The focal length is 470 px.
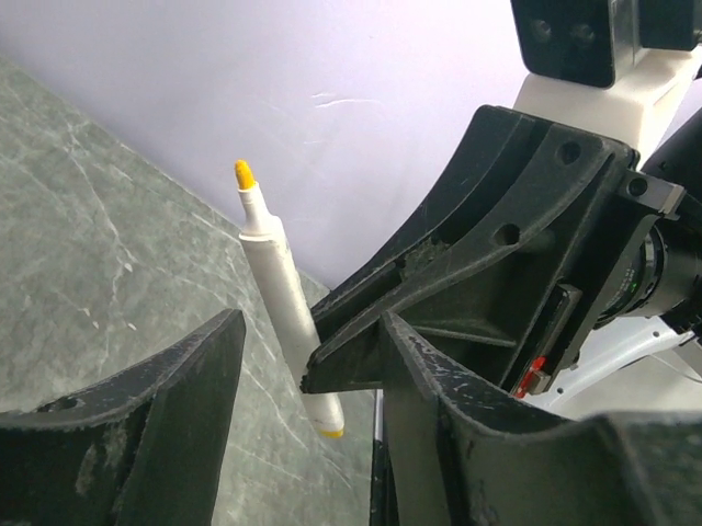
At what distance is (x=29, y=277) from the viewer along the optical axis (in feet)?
1.238

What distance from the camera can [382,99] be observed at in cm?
61.5

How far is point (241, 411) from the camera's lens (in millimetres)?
431

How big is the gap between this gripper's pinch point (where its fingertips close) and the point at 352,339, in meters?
0.015

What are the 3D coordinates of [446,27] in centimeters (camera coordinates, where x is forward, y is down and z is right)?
(57.1, -28.1, 11.4)

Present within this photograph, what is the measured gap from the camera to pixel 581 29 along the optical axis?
0.165 m

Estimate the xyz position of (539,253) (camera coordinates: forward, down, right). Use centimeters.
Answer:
(16.8, -0.3, 6.5)

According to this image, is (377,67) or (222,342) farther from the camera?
(377,67)

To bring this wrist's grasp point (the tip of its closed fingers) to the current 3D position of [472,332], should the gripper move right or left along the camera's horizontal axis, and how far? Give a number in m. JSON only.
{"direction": "right", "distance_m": 0.056}

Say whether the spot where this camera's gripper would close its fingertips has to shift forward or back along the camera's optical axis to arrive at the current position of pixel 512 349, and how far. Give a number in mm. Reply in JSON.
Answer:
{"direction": "forward", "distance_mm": 25}

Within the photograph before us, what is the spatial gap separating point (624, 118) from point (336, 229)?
0.549 meters

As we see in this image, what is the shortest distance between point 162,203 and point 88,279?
180 mm

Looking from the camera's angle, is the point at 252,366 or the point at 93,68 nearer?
the point at 252,366

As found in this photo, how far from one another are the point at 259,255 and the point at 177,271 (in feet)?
1.349

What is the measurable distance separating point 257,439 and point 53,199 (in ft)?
1.012

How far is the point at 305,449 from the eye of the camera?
1.474 feet

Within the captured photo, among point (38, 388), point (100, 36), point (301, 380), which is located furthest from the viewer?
point (100, 36)

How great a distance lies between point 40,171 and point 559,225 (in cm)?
50.3

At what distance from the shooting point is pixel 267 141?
65.1cm

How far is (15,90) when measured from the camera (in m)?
0.534

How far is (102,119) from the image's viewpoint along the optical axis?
0.652 meters

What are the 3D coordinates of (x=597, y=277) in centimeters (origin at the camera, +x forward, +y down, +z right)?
(17.2, 0.5, 8.7)

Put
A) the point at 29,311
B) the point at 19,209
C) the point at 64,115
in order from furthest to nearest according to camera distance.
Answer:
the point at 64,115
the point at 19,209
the point at 29,311

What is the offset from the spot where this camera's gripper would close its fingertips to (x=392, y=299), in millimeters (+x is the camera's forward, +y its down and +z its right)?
(6, -6, 26)

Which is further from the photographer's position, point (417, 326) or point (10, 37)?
point (10, 37)

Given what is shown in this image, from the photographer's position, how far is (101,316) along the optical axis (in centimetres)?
40.0

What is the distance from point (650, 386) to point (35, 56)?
1256mm
